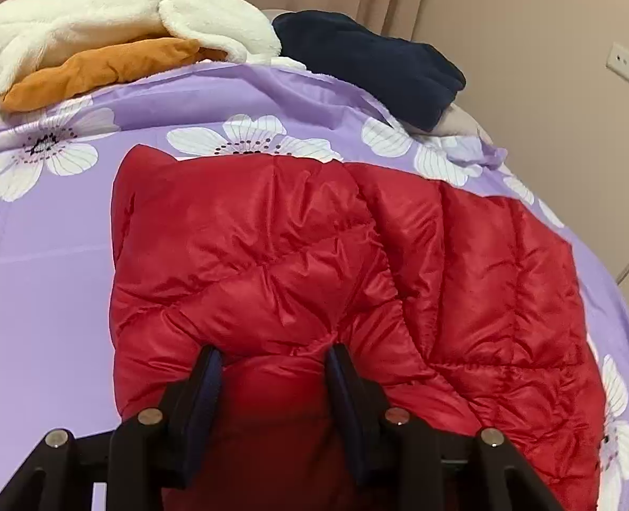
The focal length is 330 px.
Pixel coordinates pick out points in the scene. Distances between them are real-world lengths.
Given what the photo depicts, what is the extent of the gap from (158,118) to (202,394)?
1.337 feet

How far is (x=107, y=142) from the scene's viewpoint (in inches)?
13.48

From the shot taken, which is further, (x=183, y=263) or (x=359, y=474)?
(x=183, y=263)

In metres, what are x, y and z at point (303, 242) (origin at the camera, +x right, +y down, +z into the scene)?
(-0.004, -0.005, 0.136)

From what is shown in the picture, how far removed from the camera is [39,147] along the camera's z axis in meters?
0.314

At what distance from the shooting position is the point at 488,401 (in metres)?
0.121

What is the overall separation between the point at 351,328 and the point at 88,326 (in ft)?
0.581

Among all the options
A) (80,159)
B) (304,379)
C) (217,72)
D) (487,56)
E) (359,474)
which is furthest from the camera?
(487,56)

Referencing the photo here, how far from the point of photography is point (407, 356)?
0.129 meters

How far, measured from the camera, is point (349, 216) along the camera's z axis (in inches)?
5.74

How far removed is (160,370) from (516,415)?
0.155 metres

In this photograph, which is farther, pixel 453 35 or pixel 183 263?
pixel 453 35

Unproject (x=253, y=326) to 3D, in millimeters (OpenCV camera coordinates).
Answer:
(-22, 26, 117)

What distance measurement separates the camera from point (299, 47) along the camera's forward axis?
1.516 feet

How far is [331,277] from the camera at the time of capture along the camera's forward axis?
0.427 feet

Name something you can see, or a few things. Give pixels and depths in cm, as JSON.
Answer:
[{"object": "red puffer jacket", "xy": [277, 245], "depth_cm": 13.2}, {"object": "navy garment", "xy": [372, 65], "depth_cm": 45.0}, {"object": "white fleece", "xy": [118, 28], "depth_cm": 31.5}, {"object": "orange garment", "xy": [102, 70], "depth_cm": 31.6}, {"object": "purple flowered bed cover", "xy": [12, 271], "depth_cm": 18.7}]

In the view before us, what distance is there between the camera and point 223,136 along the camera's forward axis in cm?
39.2

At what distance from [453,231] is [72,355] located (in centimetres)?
23.9
